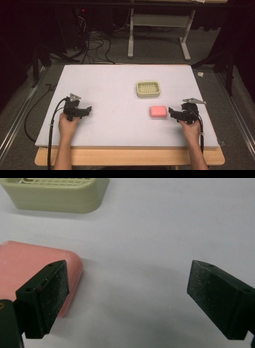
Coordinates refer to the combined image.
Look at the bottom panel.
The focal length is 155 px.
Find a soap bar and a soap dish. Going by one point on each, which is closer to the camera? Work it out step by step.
Soap bar: pixel (18, 271), depth ≈ 12.1 cm
Soap dish: pixel (55, 194), depth ≈ 17.3 cm
Depths: 12.1 < 17.3
Answer: soap bar
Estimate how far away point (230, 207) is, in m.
0.176
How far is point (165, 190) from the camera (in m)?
0.199
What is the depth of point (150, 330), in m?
0.118
